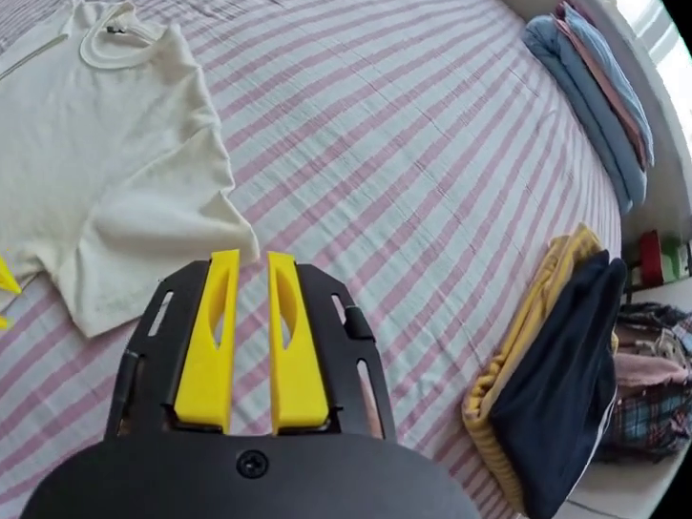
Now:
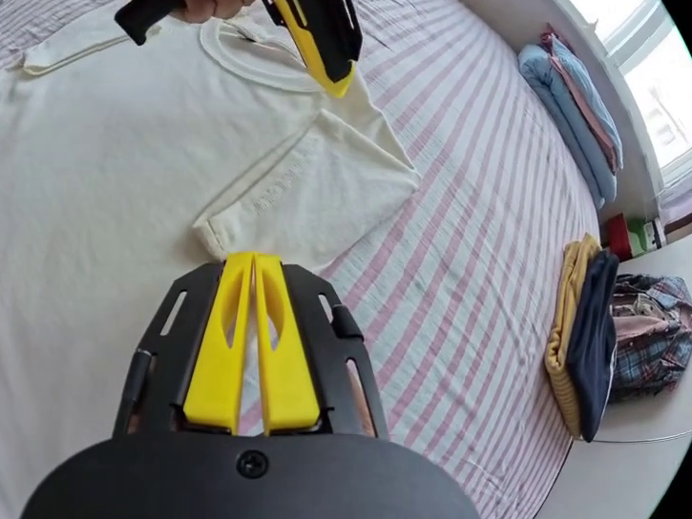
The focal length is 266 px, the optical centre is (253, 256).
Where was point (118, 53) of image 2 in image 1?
[34, 62]
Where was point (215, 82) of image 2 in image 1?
[73, 74]
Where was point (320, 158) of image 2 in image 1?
[117, 122]
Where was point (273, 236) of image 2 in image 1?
[59, 188]
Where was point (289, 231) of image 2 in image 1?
[70, 184]
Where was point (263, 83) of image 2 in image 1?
[104, 67]
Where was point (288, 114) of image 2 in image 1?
[110, 89]
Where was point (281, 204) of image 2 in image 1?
[72, 164]
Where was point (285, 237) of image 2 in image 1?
[66, 189]
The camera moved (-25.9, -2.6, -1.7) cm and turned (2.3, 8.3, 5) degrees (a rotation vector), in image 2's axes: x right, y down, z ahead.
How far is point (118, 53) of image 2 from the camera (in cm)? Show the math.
Same point in image 1: (34, 62)
Lens distortion: too large to triangulate
Estimated depth ≈ 24.9 cm
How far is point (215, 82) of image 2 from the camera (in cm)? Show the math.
Same point in image 1: (73, 74)
Lens distortion: too large to triangulate
Estimated depth ≈ 24.9 cm
